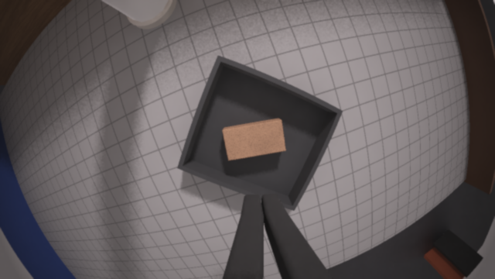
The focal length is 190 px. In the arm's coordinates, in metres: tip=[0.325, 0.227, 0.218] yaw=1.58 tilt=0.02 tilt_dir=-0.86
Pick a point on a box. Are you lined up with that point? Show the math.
Box: at (254, 139)
Where the gripper would land: (252, 143)
Error right in the image ≈ 0.003 m
Error up in the image ≈ 0.007 m
Image right, in the arm's axes = (cos(yaw), sin(yaw)) = (cos(1.58), sin(1.58)) = (-0.009, 1.000)
Image up, in the arm's axes = (-sin(yaw), cos(yaw)) = (-1.000, -0.009)
Move = error right × image right + error up × image up = 0.003 × (-0.009, 1.000) + 0.007 × (-1.000, -0.009) = (-0.007, 0.003) m
Target = tip + move = (0.325, 0.227) + (-0.007, 0.003) = (0.318, 0.230) m
Distance to move = √((-0.007)² + 0.003²) = 0.008 m
Lined up (within 0.02 m)? 0.008 < 0.02, so yes
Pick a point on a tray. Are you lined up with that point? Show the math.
Tray: at (254, 105)
Where the gripper would land: (252, 143)
Error right in the image ≈ 0.005 m
Error up in the image ≈ 0.051 m
Image right, in the arm's axes = (cos(yaw), sin(yaw)) = (cos(1.58), sin(1.58)) = (-0.009, 1.000)
Image up, in the arm's axes = (-sin(yaw), cos(yaw)) = (-1.000, -0.009)
Move = error right × image right + error up × image up = 0.005 × (-0.009, 1.000) + 0.051 × (-1.000, -0.009) = (-0.051, 0.005) m
Target = tip + move = (0.325, 0.227) + (-0.051, 0.005) = (0.274, 0.232) m
Distance to move = √((-0.051)² + 0.005²) = 0.051 m
Lined up (within 0.02 m)? 0.051 ≥ 0.02, so no
